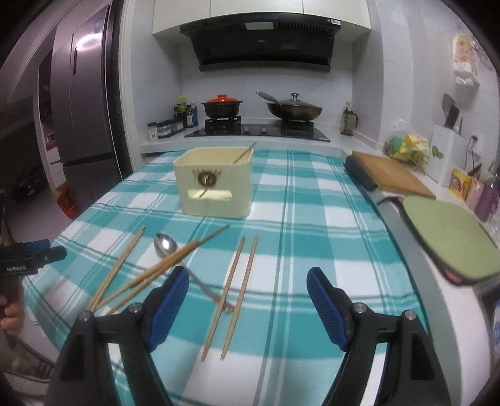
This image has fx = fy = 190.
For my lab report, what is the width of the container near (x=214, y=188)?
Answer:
16.0 centimetres
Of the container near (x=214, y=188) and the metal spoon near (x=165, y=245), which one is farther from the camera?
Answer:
The container
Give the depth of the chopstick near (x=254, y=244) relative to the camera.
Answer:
34.5 centimetres
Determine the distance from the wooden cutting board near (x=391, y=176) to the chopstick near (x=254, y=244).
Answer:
44.0 centimetres
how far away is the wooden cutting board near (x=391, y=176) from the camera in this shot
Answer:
42.6 centimetres
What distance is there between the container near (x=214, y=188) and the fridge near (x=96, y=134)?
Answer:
105.5 centimetres
